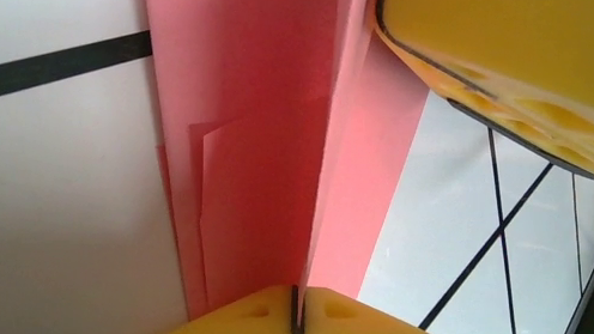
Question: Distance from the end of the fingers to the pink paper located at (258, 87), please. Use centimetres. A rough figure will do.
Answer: 4 centimetres, roughly.

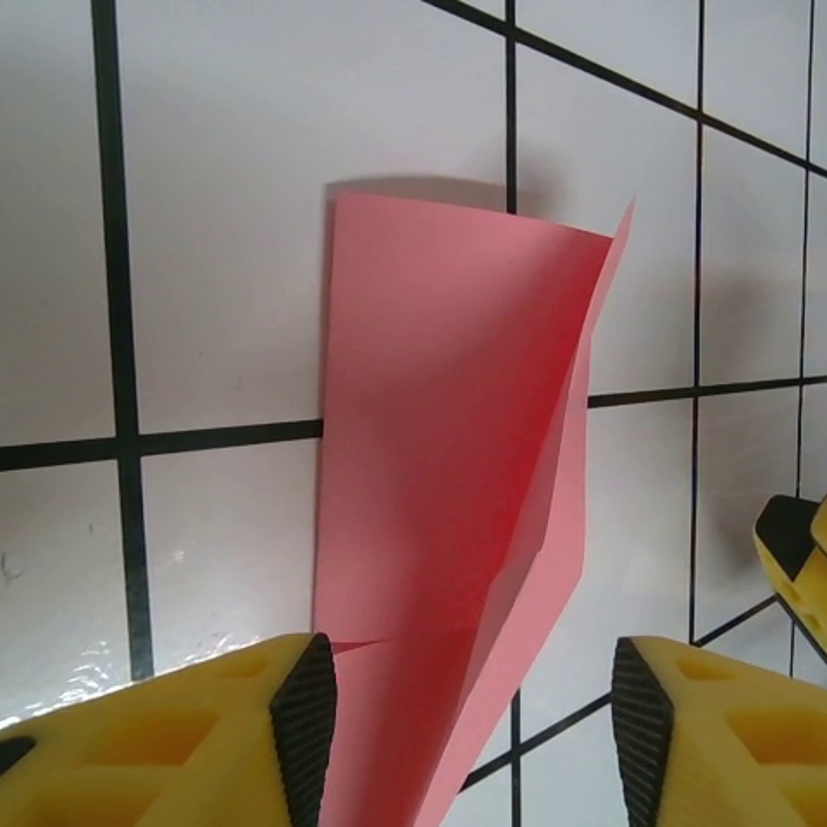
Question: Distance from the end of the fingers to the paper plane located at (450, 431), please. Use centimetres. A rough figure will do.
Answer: 8 centimetres, roughly.

